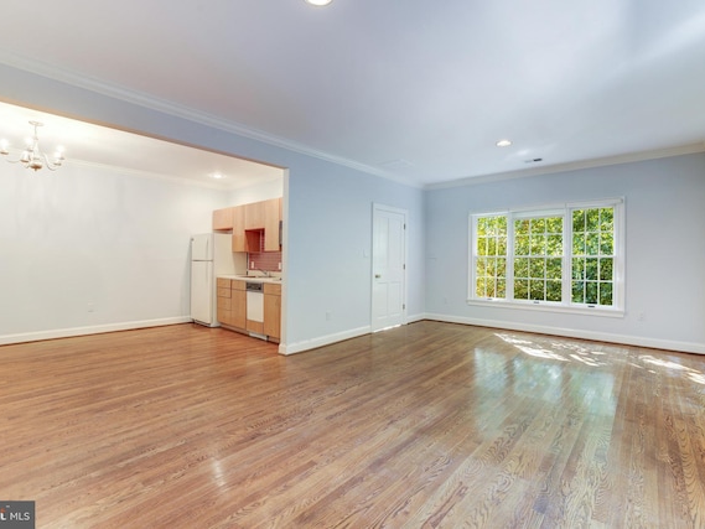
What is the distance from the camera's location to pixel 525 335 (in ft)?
18.5

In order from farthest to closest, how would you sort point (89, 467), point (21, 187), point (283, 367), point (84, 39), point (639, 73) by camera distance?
point (21, 187) → point (283, 367) → point (639, 73) → point (84, 39) → point (89, 467)

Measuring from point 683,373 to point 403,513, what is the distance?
13.0ft

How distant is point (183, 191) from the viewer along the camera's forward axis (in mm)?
6492

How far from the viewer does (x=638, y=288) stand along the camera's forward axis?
4917mm

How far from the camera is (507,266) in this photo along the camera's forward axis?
6.12m

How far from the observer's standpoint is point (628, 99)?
3.24m

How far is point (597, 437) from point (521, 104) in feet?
9.42

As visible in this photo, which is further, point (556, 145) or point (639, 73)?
point (556, 145)

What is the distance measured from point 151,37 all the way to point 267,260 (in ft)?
14.3

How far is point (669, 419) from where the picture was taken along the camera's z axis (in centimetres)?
270

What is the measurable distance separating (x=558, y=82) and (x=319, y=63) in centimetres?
199

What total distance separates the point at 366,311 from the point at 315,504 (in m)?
3.98

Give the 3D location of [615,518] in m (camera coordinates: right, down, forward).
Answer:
(1.24, 1.20, 1.65)

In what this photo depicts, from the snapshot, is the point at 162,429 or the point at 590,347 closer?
the point at 162,429

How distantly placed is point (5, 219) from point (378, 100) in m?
5.36

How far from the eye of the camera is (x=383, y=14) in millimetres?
2078

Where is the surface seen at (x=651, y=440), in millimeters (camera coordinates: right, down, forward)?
(2029, 1196, 2379)

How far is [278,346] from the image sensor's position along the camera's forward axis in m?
4.90

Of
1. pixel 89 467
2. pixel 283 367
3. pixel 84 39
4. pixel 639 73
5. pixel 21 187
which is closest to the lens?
pixel 89 467

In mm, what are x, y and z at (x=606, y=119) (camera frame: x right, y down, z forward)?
(2680, -1533, 3685)

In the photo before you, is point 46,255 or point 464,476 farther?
point 46,255

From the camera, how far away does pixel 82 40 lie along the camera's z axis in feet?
7.58
